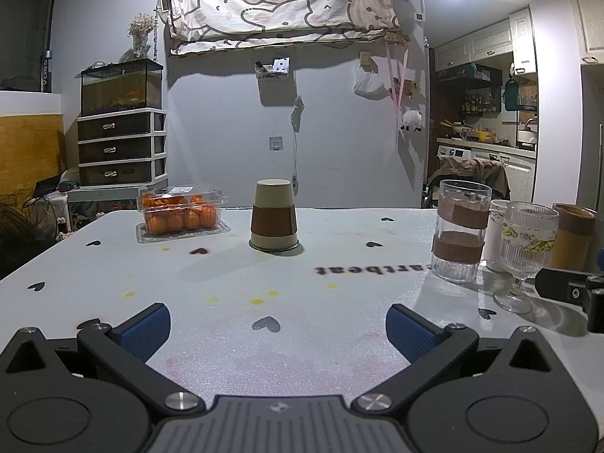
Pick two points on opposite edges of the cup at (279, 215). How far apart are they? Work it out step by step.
True size ≈ 7.0 cm
Opposite edges: (252, 215), (295, 215)
Apparent size = 295 − 252 = 43 px
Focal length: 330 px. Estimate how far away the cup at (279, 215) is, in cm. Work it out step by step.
Depth = focal length × true size ÷ apparent size = 330 × 7.0 ÷ 43 = 53.7 cm
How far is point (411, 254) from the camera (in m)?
0.50
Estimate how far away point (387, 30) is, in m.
1.13
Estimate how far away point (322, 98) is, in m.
1.28
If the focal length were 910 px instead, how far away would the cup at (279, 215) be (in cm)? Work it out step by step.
Depth = focal length × true size ÷ apparent size = 910 × 7.0 ÷ 43 = 148.1 cm
